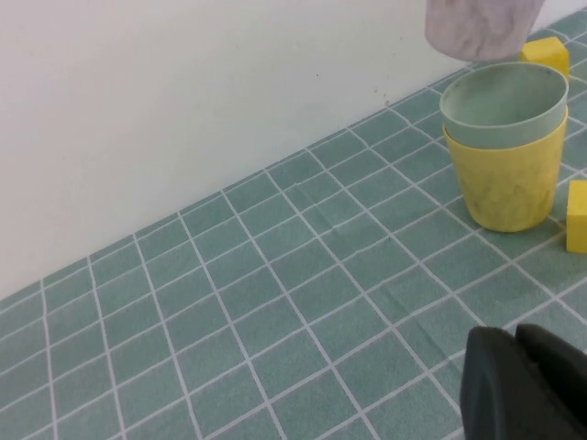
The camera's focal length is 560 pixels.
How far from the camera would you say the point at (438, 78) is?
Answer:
628 mm
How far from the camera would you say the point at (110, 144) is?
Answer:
523 mm
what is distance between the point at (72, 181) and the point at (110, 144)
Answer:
50 mm
